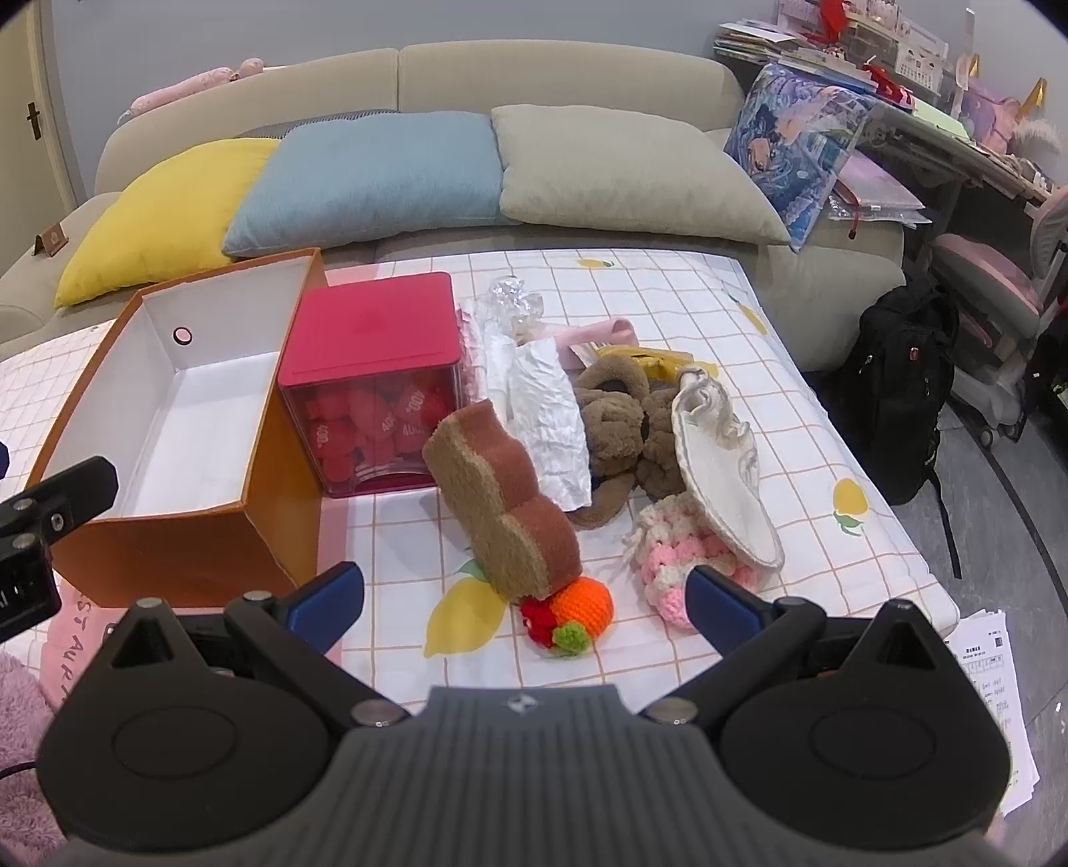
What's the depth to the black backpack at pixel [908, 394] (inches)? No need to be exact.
29 in
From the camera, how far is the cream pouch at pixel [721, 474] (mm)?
315 mm
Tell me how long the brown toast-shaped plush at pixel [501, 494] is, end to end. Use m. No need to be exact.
0.12 m
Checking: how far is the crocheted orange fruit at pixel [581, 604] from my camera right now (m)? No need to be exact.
0.28 m
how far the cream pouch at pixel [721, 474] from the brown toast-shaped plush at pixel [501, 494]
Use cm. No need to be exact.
15 cm
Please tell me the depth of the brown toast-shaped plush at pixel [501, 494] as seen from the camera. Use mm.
275 mm
